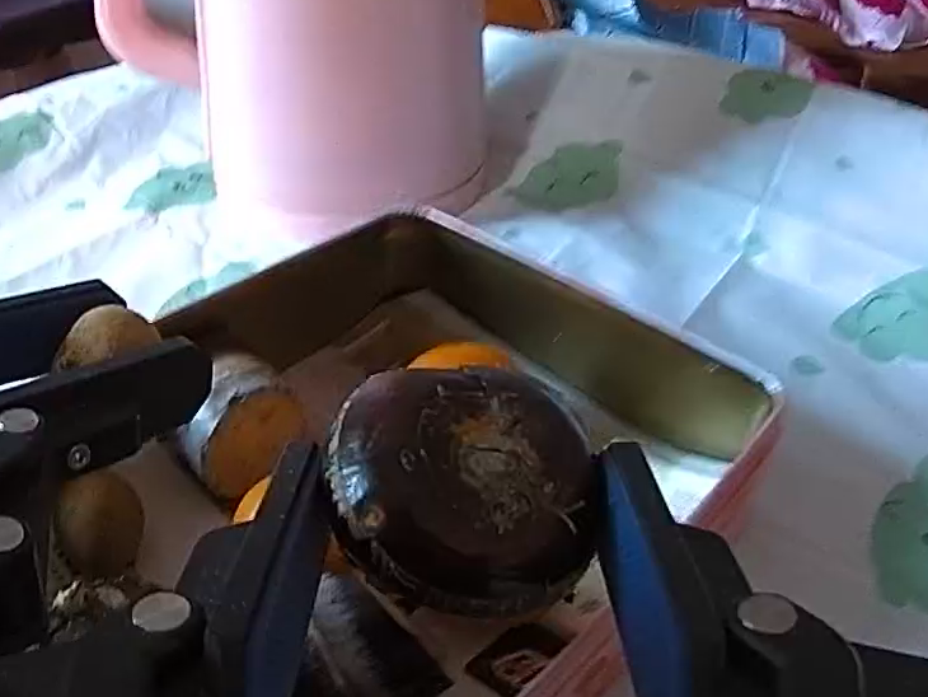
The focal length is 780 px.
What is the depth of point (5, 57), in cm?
163.3
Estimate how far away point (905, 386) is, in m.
0.262
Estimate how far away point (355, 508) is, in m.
0.102
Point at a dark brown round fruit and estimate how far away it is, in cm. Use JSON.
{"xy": [464, 478], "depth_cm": 10.4}
